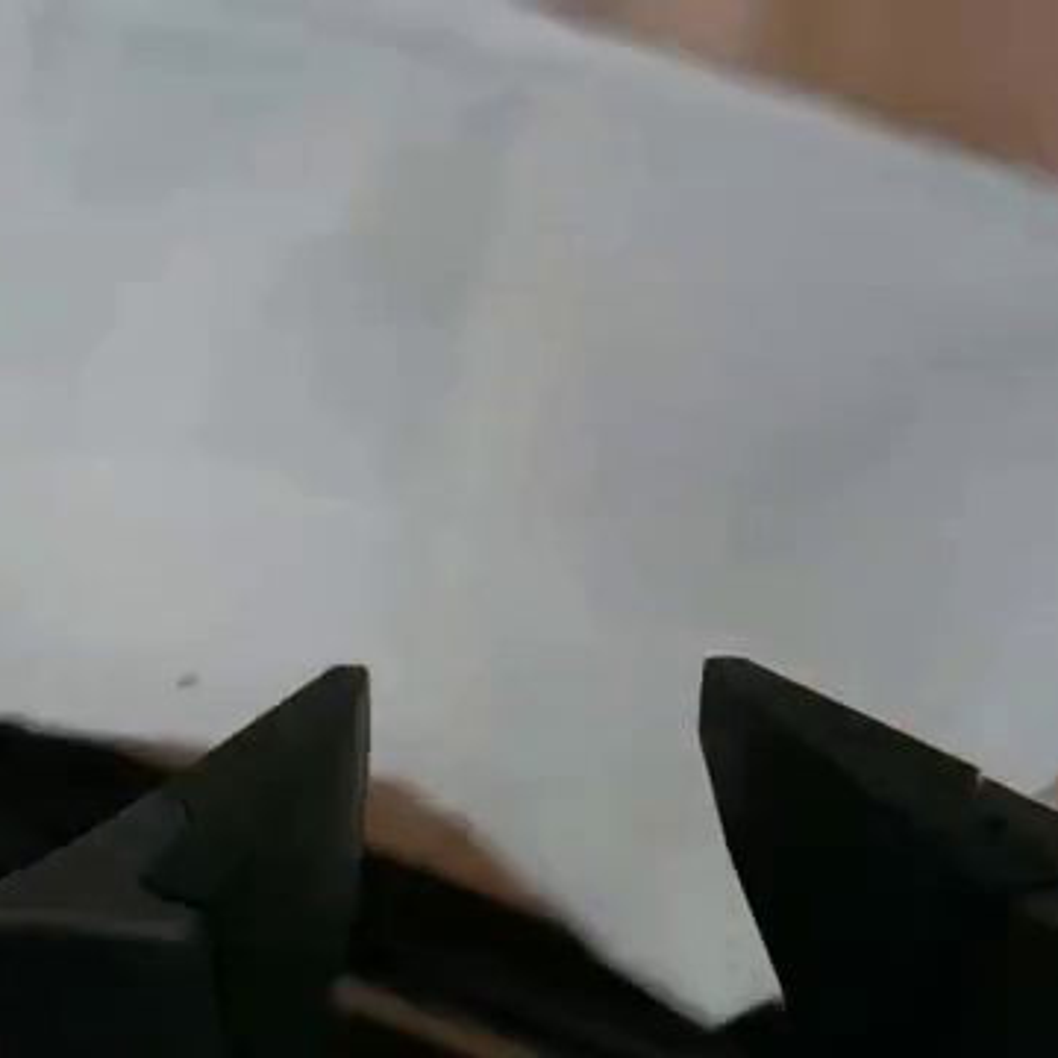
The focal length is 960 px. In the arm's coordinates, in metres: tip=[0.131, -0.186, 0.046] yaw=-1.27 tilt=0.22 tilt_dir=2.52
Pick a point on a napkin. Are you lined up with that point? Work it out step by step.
Napkin: pixel (474, 442)
Where the gripper would land: (573, 499)
Offset right in the picture ~ -0.016 m
Offset up in the picture ~ 0.008 m
Picture right, in the arm's axes = (cos(yaw), sin(yaw)) = (cos(-1.27), sin(-1.27)) = (0.296, -0.955)
Picture up, in the arm's axes = (-sin(yaw), cos(yaw)) = (0.955, 0.296)
Move = offset right * picture right + offset up * picture up = -0.016 * (0.296, -0.955) + 0.008 * (0.955, 0.296) = (0.003, 0.018) m
Target = tip + move = (0.131, -0.186) + (0.003, 0.018) = (0.134, -0.168) m
Distance to move = sqrt(0.003**2 + 0.018**2) = 0.018 m
Lined up (within 0.02 m)? 0.018 < 0.02, so yes
